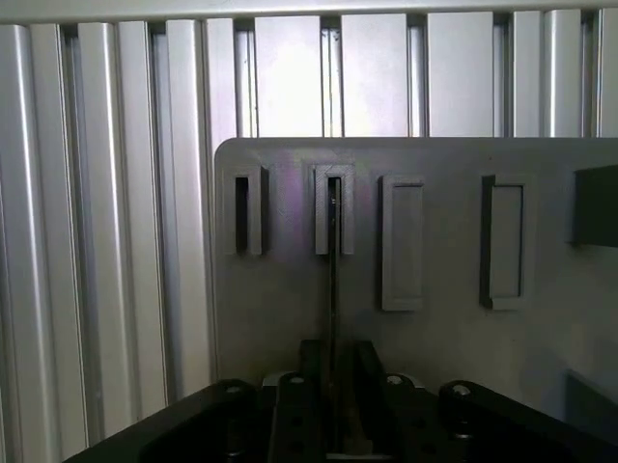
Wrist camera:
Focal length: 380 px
1. How much distance separates the camera from the narrow slotted block at (333,206)?
Approximately 152 millimeters.
2. Work out how far the grey fixture plate at (291,329) is from the surface at (59,75).
It comes to 158 millimeters.
3. For this image, determine the depth of the surface at (290,407).
The surface at (290,407) sits about 92 millimeters away.
